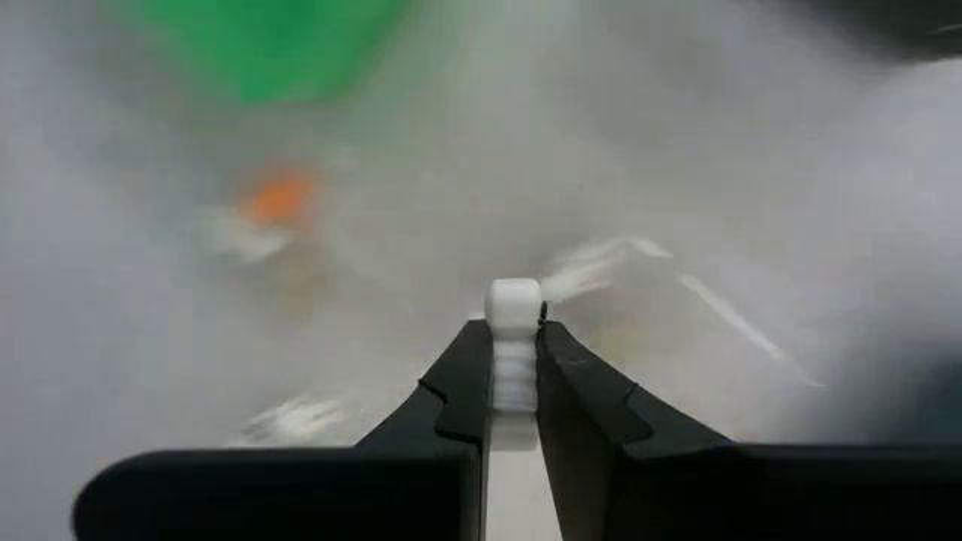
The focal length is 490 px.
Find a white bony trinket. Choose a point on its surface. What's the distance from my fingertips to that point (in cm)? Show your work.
Where the fingertips would meet: at (525, 351), depth ≈ 10.9 cm
White bony trinket: at (513, 302), depth ≈ 10.7 cm
Ahead = object depth - fingertip depth = 10.7 - 10.9 = -0.2 cm
Right of the fingertips ≈ -0.3 cm
Down from the fingertips ≈ -1.1 cm
Distance = √(ahead² + right² + down²) = √((-0.2)² + (-0.3)² + (-1.1)²) = 1.2 cm
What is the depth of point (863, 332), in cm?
18.1
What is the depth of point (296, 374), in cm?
20.7
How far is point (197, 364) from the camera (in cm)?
21.2
